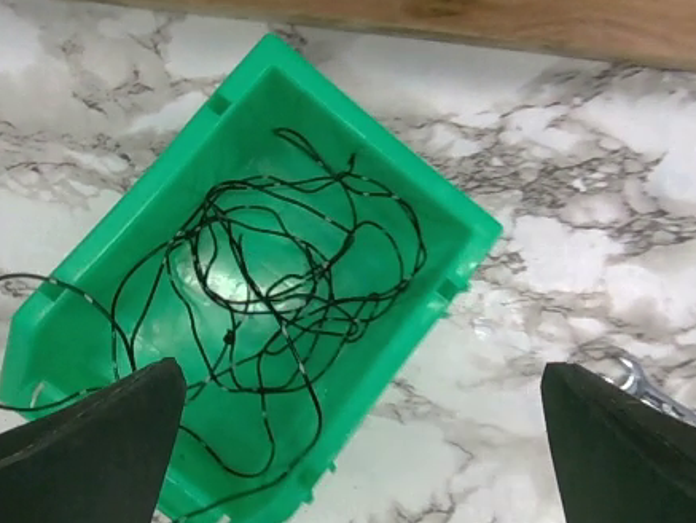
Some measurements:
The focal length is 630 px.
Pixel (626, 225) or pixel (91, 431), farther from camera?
pixel (626, 225)
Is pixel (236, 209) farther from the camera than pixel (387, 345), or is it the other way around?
pixel (236, 209)
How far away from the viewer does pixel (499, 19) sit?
approx. 33.0 centimeters
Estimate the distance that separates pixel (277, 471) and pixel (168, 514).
approx. 4.9 centimeters
